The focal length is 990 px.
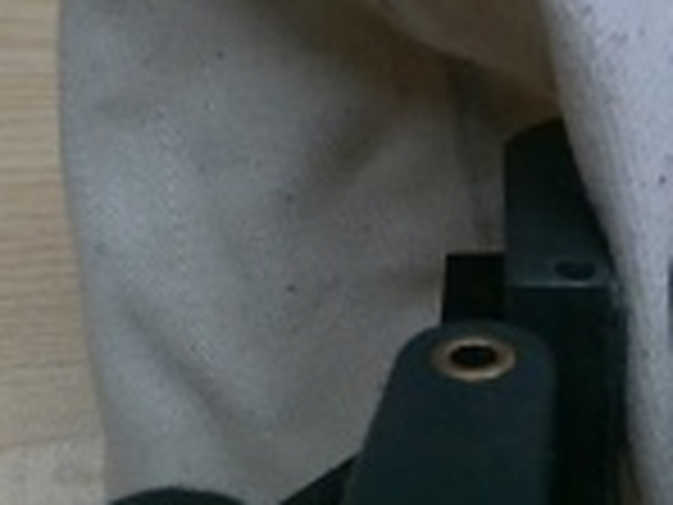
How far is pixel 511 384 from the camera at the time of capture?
0.07 m

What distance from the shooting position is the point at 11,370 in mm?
171

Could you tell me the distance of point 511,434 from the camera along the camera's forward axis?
0.212ft

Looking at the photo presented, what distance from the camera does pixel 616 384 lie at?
82mm

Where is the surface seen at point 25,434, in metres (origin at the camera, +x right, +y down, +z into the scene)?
(-0.047, 0.028, 0.167)

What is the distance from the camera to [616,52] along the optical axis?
8.5 centimetres

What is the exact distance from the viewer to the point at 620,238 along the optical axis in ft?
0.28

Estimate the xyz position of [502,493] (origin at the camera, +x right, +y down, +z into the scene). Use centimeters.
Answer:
(1.0, 1.4, 6.0)

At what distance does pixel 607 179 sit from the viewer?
86mm

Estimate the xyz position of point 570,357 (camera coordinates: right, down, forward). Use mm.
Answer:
(19, 9, 81)

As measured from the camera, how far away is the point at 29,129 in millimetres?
191

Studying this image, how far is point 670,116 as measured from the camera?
8.7cm
